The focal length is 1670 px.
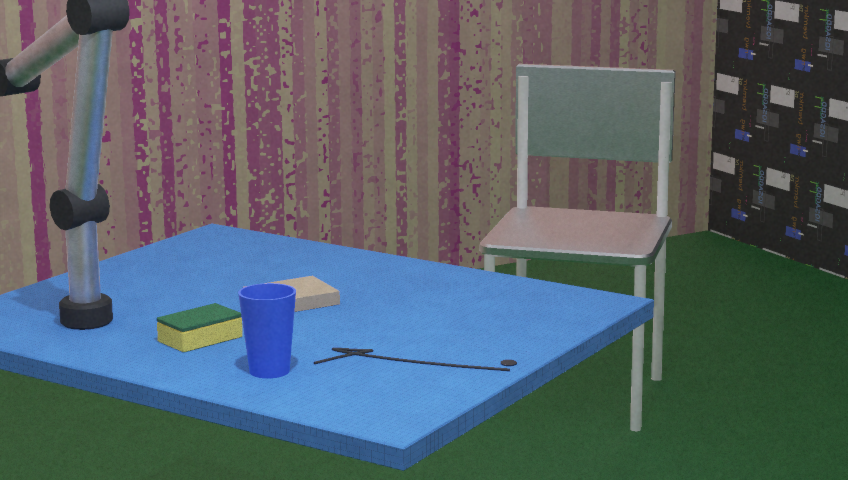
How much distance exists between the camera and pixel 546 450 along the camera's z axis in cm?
407.8

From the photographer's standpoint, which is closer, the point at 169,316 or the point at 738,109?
the point at 169,316

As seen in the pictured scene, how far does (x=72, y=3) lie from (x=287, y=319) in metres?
0.505

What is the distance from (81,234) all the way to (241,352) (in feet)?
0.945

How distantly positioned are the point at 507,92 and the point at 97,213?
3.302 m

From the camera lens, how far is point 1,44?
4.638 meters

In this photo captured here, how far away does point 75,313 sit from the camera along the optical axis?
2.325m

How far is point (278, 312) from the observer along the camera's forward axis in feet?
6.927

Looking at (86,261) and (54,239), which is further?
(54,239)

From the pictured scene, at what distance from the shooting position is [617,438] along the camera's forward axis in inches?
163.40

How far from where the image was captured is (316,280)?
8.156 ft

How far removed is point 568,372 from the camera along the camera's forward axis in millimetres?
4616

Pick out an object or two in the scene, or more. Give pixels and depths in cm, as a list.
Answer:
- sponge (199,327): 224.5 cm

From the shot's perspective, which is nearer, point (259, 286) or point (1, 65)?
point (259, 286)

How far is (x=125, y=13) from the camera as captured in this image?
7.228 ft

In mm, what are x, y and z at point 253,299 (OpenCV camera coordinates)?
(-215, 75, 2104)

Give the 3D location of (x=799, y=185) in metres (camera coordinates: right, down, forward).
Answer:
(1.260, -0.183, 5.606)

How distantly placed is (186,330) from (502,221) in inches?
87.78
